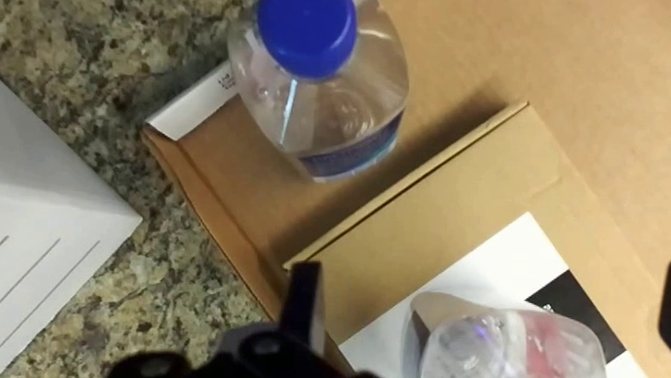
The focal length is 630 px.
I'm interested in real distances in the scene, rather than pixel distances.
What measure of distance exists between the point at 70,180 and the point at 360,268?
149 millimetres

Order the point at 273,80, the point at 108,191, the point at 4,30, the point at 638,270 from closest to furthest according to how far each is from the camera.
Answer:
1. the point at 273,80
2. the point at 638,270
3. the point at 108,191
4. the point at 4,30

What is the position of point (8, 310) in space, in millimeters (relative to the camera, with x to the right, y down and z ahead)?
(-158, 59, 313)

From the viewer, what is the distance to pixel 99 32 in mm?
386

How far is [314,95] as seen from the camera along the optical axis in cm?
22.3

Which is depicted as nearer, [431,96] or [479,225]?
[479,225]

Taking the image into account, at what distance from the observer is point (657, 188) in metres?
0.357

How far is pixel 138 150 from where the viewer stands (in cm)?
37.9

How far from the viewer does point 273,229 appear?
36.6 cm

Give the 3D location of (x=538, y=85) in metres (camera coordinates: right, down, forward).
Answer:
(0.120, -0.061, 0.366)

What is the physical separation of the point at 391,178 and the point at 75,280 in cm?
18.6

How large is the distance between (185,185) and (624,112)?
0.254 m

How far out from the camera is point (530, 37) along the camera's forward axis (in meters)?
0.369

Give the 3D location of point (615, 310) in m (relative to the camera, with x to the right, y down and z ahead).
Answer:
(0.152, 0.066, 0.328)

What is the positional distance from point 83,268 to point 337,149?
186 millimetres

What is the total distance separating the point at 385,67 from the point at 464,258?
0.464ft

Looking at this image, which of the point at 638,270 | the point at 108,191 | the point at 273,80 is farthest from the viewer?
the point at 108,191

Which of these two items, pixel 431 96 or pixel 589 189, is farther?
pixel 431 96

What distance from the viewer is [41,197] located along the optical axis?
26.2 cm

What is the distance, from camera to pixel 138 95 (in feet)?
1.252

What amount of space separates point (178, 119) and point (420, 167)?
0.135 meters

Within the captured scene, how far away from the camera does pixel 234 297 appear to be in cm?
36.8

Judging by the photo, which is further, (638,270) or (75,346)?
(75,346)
